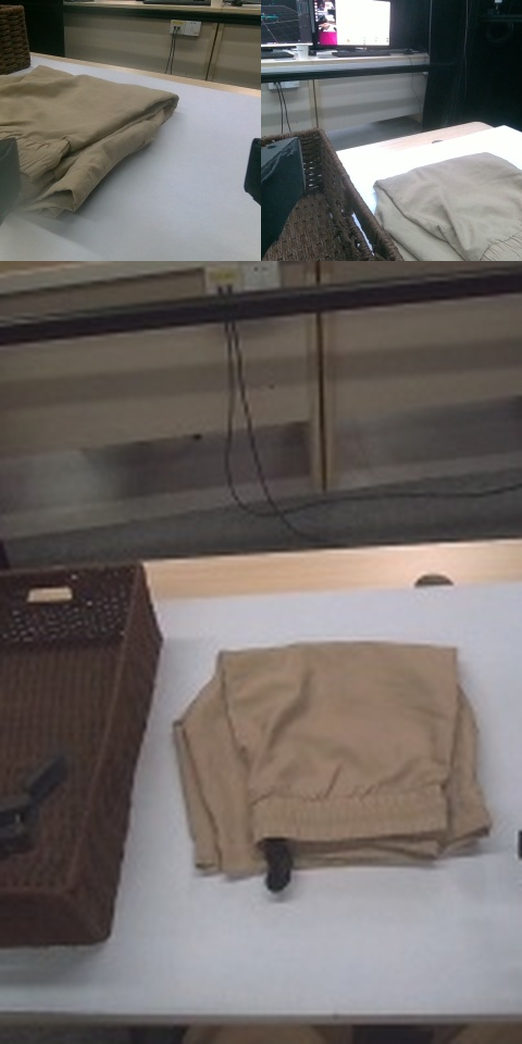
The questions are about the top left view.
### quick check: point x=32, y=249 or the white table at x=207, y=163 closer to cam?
Point x=32, y=249.

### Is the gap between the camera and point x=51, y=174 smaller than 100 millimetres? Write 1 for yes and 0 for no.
0

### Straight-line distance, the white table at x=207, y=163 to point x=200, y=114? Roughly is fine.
110 millimetres.

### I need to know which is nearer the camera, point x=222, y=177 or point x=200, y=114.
Point x=222, y=177.

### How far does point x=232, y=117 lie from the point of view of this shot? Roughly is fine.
333 millimetres.

